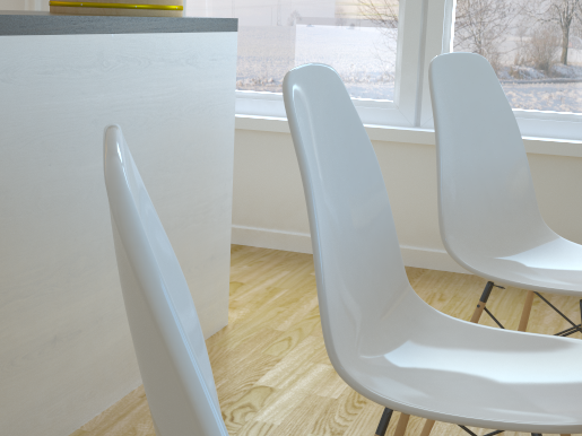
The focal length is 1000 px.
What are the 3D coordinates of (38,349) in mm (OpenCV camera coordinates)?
(-540, 282, 2130)

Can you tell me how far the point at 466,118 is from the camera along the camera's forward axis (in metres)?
2.23

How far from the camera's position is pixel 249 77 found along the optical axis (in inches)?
164

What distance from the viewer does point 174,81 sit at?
2.60 m

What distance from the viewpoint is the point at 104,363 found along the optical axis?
7.92 ft

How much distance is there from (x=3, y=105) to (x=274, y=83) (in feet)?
7.58

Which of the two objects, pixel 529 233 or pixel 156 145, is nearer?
pixel 529 233

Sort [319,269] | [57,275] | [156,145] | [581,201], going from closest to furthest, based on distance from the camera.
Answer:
1. [319,269]
2. [57,275]
3. [156,145]
4. [581,201]

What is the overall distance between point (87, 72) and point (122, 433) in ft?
2.73

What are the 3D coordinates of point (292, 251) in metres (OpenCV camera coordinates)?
(0.00, 0.14, 4.14)

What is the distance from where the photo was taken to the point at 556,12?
3725mm

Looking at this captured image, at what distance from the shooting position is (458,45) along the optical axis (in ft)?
12.7

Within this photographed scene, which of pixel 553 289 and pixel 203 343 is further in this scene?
pixel 553 289

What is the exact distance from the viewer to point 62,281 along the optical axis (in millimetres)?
2190

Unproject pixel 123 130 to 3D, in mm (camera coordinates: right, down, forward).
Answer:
(-400, -210, 2373)

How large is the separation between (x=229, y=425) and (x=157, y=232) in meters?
1.71

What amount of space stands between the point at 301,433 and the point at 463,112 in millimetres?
835

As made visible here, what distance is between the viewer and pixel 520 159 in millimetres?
2339

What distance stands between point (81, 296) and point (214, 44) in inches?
35.4

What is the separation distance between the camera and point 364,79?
4013mm

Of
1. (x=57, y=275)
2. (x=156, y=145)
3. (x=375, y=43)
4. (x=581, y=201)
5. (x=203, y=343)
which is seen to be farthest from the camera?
(x=375, y=43)

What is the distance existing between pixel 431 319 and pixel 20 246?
86cm

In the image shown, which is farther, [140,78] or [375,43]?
[375,43]
